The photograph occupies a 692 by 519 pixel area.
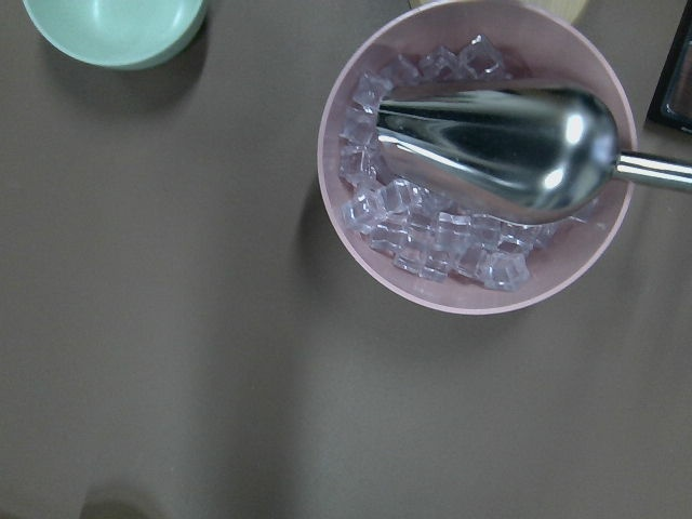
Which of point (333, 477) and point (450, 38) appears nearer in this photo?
point (450, 38)

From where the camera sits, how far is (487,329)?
0.419 meters

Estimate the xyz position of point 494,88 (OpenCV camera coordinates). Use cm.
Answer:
(9.4, -10.8, 31.8)

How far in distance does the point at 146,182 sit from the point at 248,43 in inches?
5.59

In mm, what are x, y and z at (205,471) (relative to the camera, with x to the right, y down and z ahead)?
(-119, 181, 422)

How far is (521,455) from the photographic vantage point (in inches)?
16.58

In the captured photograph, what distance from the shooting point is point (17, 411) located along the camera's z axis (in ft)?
1.380

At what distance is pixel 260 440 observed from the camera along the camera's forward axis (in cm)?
42.1

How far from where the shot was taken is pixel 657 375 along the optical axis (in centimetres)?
41.9

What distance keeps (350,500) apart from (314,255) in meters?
0.209

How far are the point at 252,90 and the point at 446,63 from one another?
0.522 ft

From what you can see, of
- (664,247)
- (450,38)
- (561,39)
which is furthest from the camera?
(664,247)

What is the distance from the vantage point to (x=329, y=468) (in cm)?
42.2

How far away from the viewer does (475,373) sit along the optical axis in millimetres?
420

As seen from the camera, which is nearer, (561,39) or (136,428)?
(561,39)

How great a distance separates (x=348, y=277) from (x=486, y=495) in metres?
0.218

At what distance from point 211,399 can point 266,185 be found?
185mm

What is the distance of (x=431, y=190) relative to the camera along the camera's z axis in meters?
0.351

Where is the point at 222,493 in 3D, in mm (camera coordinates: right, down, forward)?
(-106, 199, 422)

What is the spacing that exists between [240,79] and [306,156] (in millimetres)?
83

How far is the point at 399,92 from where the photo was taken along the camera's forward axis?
0.337 metres

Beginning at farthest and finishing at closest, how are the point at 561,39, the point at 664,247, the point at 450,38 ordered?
the point at 664,247 > the point at 450,38 > the point at 561,39
